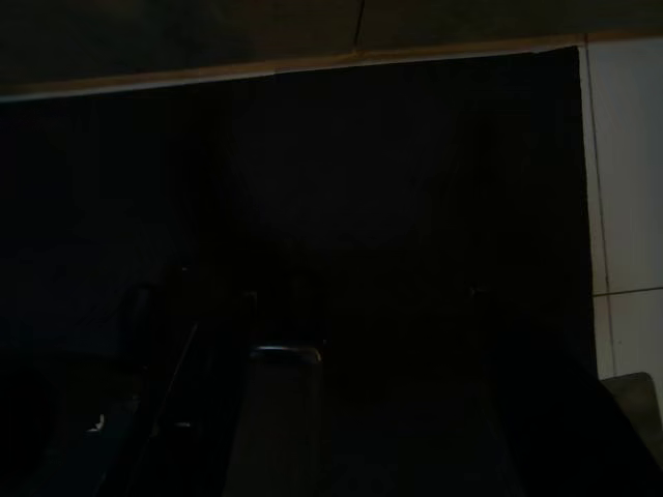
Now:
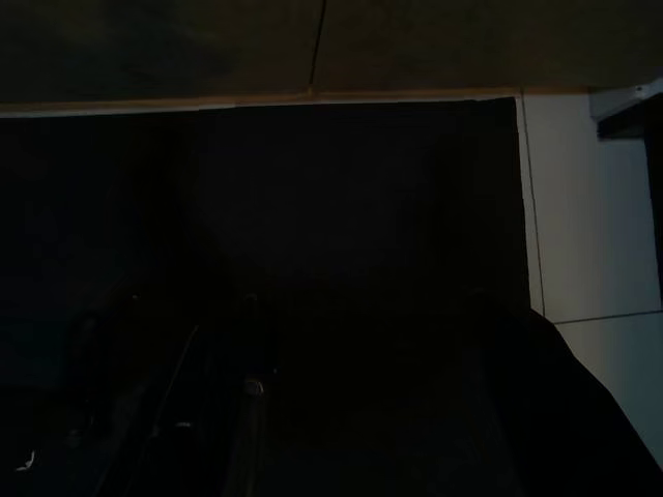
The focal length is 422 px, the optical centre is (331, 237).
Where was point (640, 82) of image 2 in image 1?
out of view
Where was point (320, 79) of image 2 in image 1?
[366, 36]
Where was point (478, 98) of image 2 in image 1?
[535, 51]
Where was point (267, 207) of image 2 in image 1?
[312, 176]
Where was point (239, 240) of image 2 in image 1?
[284, 211]
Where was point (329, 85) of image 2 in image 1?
[375, 43]
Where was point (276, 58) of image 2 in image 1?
[319, 15]
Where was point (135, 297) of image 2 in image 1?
[184, 270]
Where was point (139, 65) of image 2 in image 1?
[180, 31]
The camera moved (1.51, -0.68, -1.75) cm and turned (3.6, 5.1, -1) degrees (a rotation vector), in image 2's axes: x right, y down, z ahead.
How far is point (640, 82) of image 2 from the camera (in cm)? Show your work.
Match in image 1: out of view, so can't triangulate
Depth ~ 68.5 cm
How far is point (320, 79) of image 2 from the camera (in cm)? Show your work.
Match in image 1: (366, 36)
Lens distortion: small
Without the rotation = (366, 36) rotated by (-3.6, -5.1, 1) degrees = (331, 69)
Parallax in x = 331 - 320 = 11 px
Pixels from centre = 331 - 331 = 0 px
Depth = (focal length * move right - pixels from centre * move ahead) / parallax = (422 * 1.51 - 0 * (-1.75)) / 11 = (637.22 - 0) / 11 = 637.22 / 11 = 57.9 cm
